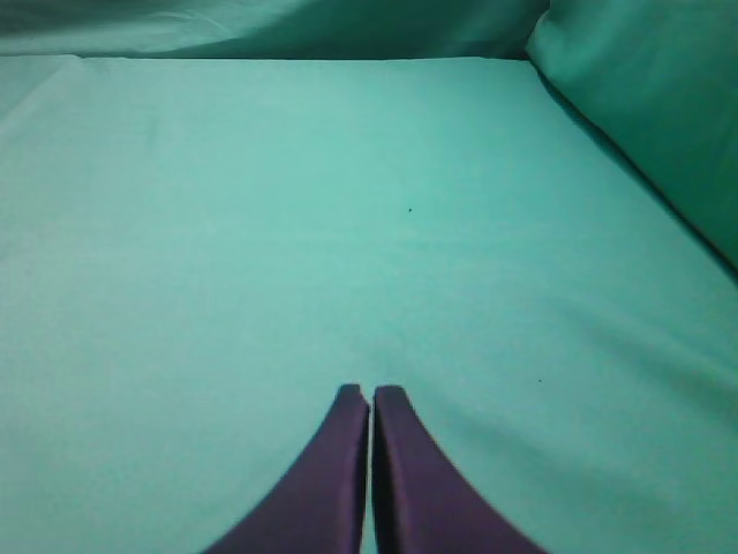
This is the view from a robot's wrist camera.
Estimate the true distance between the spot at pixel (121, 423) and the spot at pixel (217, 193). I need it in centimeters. 20.2 cm.
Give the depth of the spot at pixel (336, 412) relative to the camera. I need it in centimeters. 10.1 cm.
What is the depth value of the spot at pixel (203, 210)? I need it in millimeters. 408 mm.
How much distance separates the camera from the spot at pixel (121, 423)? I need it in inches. 10.6 in.
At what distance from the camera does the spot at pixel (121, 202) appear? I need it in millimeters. 416 mm.
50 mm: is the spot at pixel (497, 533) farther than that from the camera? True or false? True.
